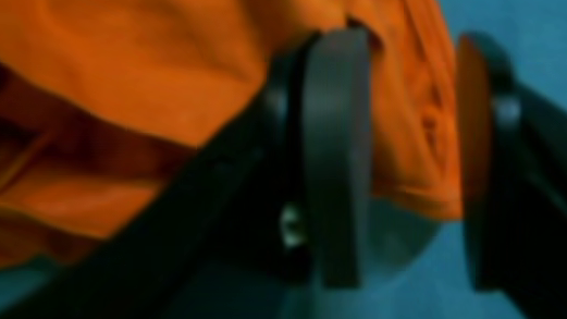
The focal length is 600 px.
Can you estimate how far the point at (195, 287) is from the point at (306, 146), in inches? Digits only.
1.1
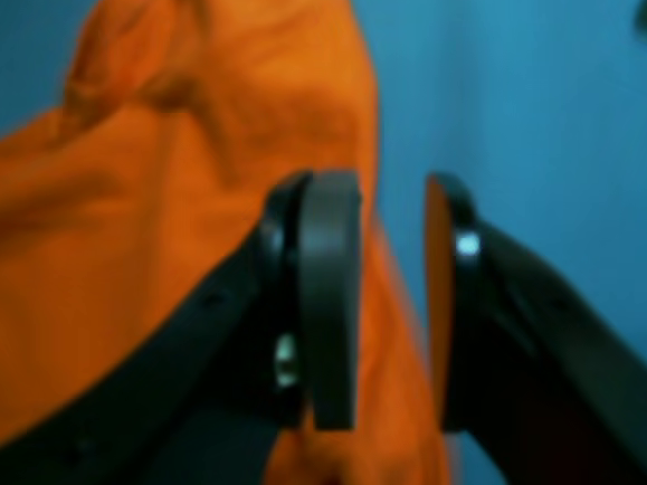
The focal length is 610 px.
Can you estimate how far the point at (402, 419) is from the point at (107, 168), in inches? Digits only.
7.3
